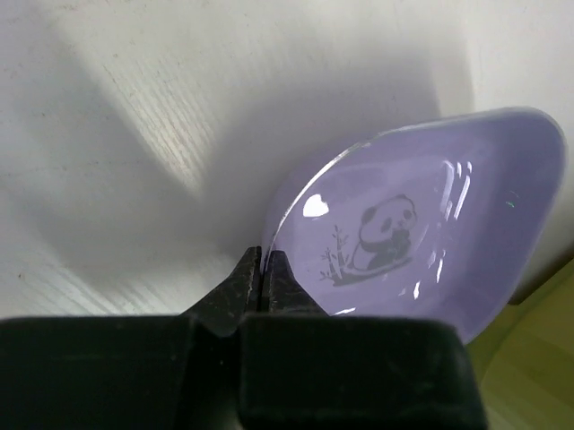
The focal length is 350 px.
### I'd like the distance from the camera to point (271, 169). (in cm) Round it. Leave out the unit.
15

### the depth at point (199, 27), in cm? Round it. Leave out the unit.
12

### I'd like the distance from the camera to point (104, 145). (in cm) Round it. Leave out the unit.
12

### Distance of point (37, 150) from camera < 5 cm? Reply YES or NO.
NO.

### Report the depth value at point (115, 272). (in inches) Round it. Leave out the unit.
5

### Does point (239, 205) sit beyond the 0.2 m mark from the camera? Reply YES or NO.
NO.

